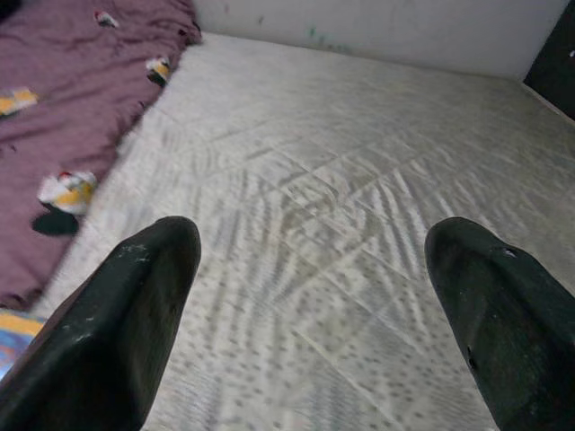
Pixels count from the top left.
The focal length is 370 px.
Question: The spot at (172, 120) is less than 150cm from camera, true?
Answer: Yes.

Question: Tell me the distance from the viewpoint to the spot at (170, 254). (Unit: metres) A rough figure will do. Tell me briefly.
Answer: The distance between the lens and the spot at (170, 254) is 0.08m.

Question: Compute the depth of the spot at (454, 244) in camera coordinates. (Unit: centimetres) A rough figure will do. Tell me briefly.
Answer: The spot at (454, 244) has a depth from the camera of 9cm.

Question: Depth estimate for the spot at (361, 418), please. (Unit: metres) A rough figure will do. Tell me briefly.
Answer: Relative to the camera, the spot at (361, 418) sits at a depth of 0.39m.

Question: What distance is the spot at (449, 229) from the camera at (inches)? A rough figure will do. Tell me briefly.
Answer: The spot at (449, 229) has a depth from the camera of 4in.

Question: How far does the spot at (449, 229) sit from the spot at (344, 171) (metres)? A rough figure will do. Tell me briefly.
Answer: The spot at (344, 171) and the spot at (449, 229) sit about 0.66m from each other.

